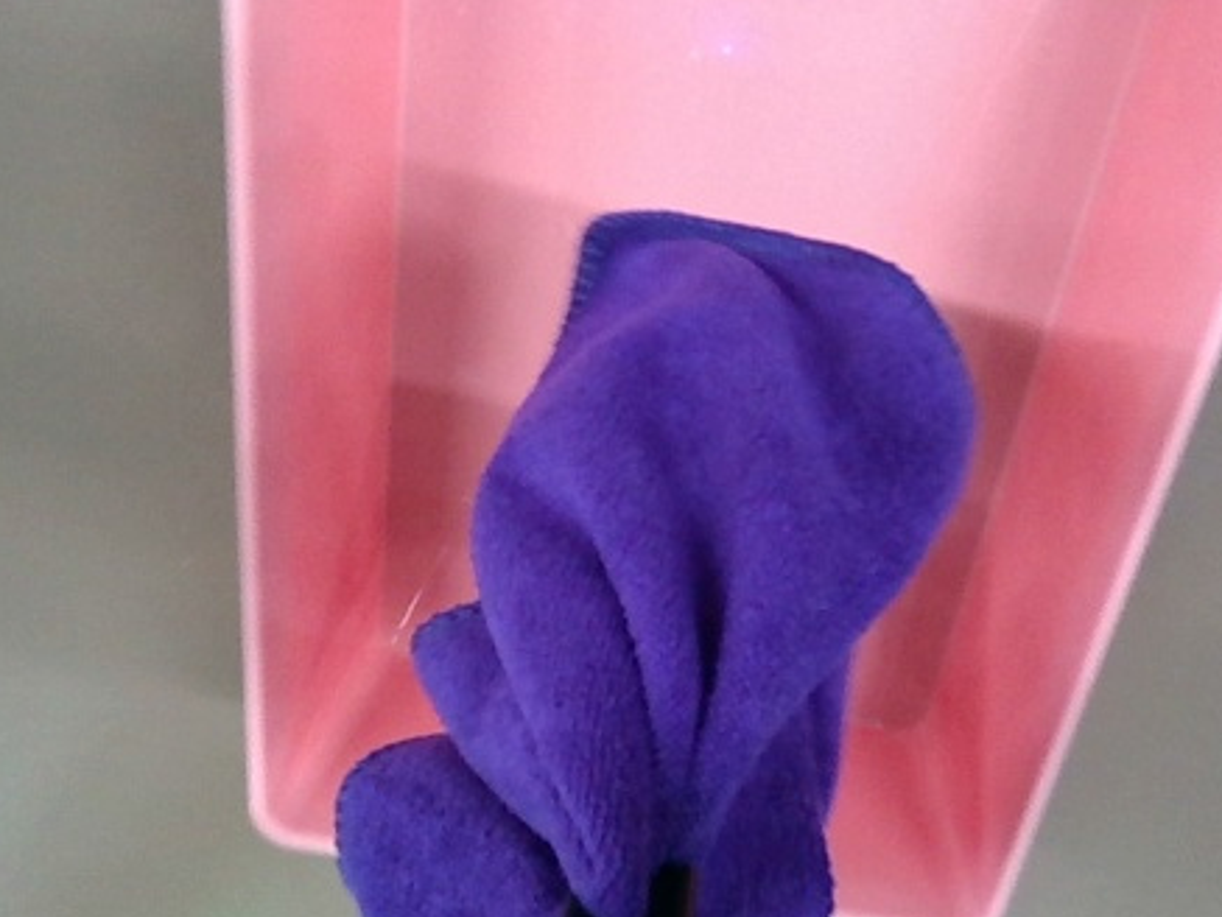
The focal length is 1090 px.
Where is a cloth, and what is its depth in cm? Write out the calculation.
Position in the image: (725, 473)
Edges: (573, 893), (773, 232)
Size in pixels = sqrt((773 - 573)^2 + (893 - 232)^2) = 691 px
True size: about 10.0 cm
Distance from the camera = focal length * true size / size in pixels = 1090 * 10.0 / 691 = 15.8 cm
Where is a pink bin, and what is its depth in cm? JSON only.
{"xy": [1024, 82], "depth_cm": 32.7}
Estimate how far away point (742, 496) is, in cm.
15.1
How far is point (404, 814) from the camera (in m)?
0.147
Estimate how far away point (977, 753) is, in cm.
38.0
